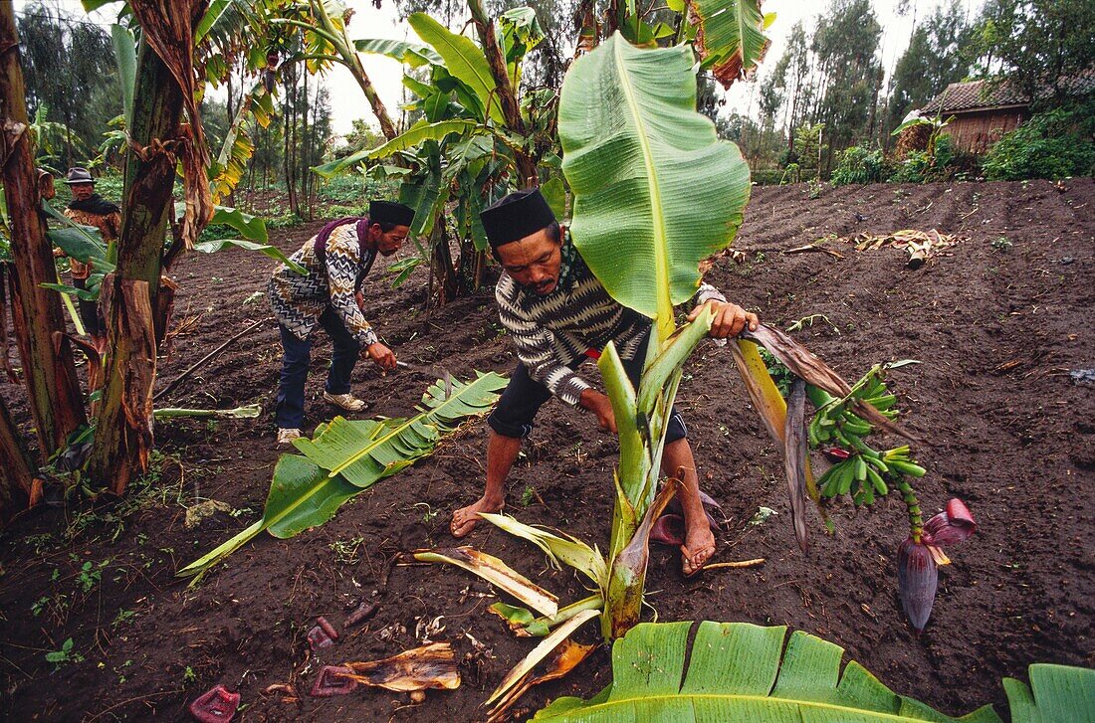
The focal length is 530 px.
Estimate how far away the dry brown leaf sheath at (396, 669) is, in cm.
175.5
